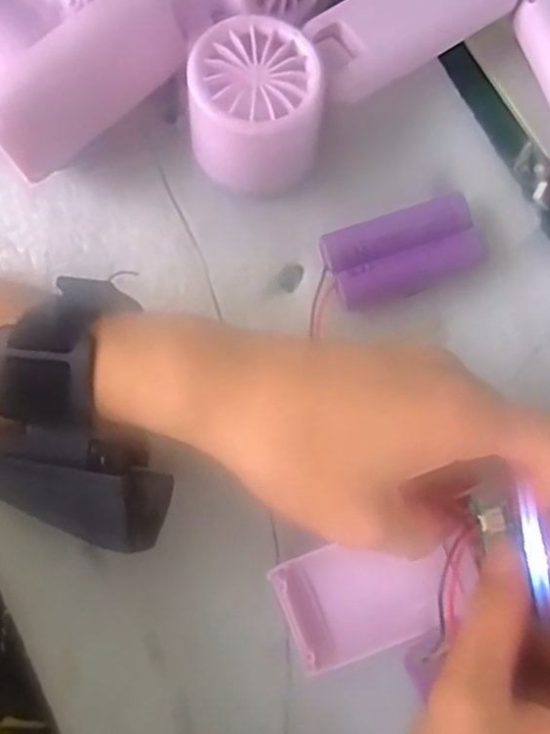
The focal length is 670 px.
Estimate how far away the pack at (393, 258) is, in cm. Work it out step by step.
Opposite edges: (333, 277), (479, 230)
Actual size: about 6.8 cm
Apparent size = sqrt((479 - 333)^2 + (277 - 230)^2) = 153 px
Distance from the camera = focal length * actual size / apparent size = 670 * 6.8 / 153 = 29.8 cm
